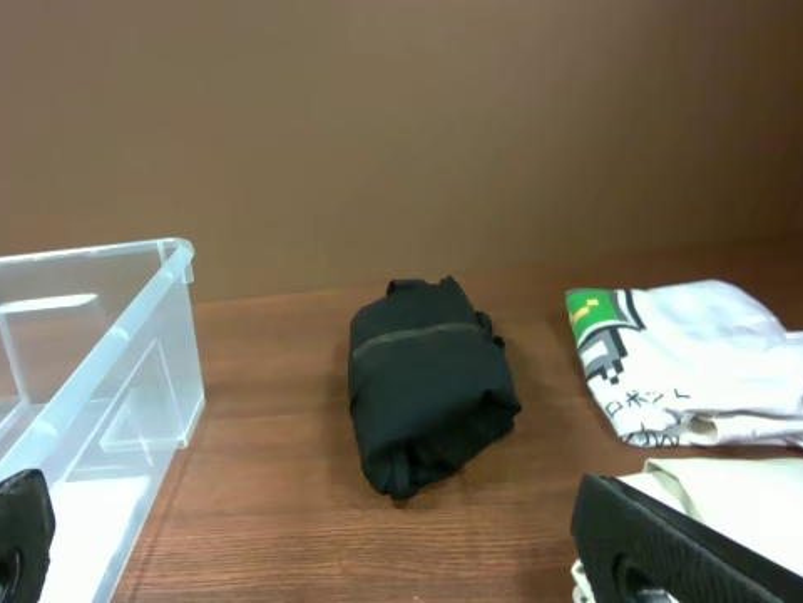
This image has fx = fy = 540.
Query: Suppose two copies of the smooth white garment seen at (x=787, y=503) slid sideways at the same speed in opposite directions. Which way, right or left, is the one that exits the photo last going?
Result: left
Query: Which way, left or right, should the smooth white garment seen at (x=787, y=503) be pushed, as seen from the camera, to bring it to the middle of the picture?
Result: left
